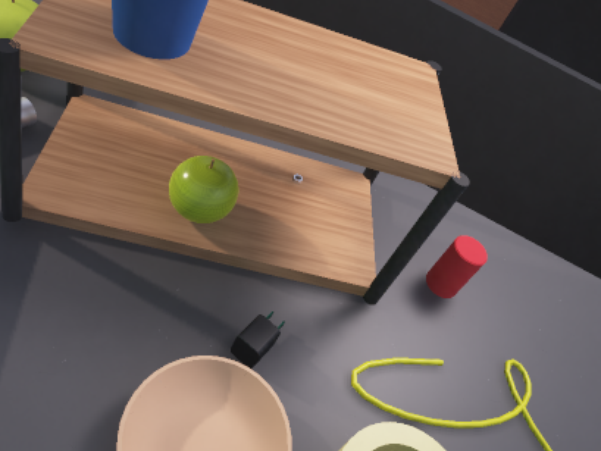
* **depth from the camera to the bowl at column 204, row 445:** 41.6 centimetres
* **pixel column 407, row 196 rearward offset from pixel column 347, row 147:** 26.2 centimetres
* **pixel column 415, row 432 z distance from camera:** 42.7 centimetres
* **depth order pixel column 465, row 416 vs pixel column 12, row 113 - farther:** pixel column 465, row 416
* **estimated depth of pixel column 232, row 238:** 52.8 centimetres
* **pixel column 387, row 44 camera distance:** 83.4 centimetres
